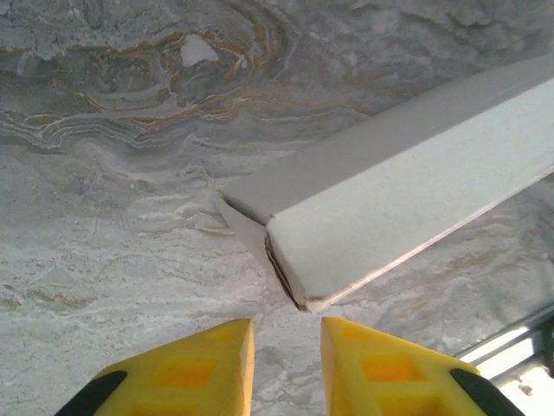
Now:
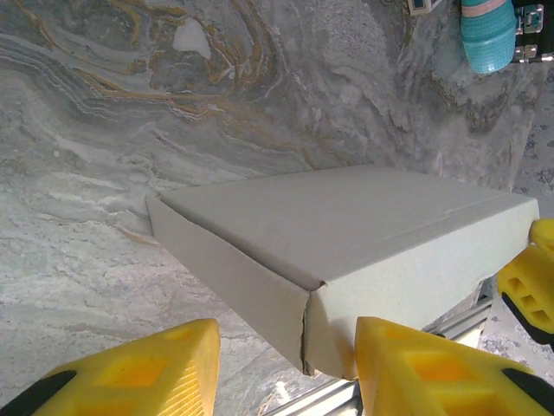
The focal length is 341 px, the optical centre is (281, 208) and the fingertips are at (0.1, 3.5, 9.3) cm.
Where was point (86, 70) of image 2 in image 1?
[128, 116]
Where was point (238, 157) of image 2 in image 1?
[281, 134]
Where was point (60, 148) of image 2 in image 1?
[133, 181]
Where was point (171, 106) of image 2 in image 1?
[202, 114]
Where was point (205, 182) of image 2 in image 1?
[257, 167]
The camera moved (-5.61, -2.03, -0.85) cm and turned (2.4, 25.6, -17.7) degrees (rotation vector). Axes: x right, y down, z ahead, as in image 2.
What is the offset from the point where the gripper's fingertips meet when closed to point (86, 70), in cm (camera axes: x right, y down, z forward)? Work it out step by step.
In image 1: (128, 116)
Lens distortion: small
With the camera's turn undone = (128, 116) rotated by (-2.4, -25.6, 17.7) degrees = (-58, 15)
Shift in x = -58 - 86 = -144 px
Pixels from centre = -58 - 281 = -339 px
Depth = (focal length * move right - pixels from centre * move ahead) / shift = (341 * (-5.61) - (-339) * (-0.85)) / (-144) = (-1913.01 - 288.15) / (-144) = -2201.16 / (-144) = 15.3 cm
Right of the camera: about -8.9 cm
Down from the camera: about -6.3 cm
Offset = (right, down, depth) - fingertips = (-8.9, -6.3, 15.3) - (0.1, 3.5, 9.3) = (-9.0, -9.8, 6.0) cm
Between the fingers? no
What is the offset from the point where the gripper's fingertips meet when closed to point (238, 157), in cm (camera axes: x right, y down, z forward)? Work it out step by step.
In image 1: (281, 134)
Lens distortion: small
With the camera's turn undone = (281, 134) rotated by (-2.4, -25.6, 17.7) degrees = (145, 122)
Shift in x = 145 - 238 = -93 px
Pixels from centre = 145 - 281 = -136 px
Depth = (focal length * move right - pixels from centre * move ahead) / shift = (341 * (-5.61) - (-136) * (-0.85)) / (-93) = (-1913.01 - 115.6) / (-93) = -2028.61 / (-93) = 21.8 cm
Right of the camera = (x - centre x) * depth / focal length = (238 - 281) * 21.8 / 341 = -2.7 cm
Down from the camera = (y - centre y) * depth / focal length = (157 - 208) * 21.8 / 341 = -3.3 cm
Offset = (right, down, depth) - fingertips = (-2.7, -3.3, 21.8) - (0.1, 3.5, 9.3) = (-2.8, -6.8, 12.5) cm
Between the fingers? no
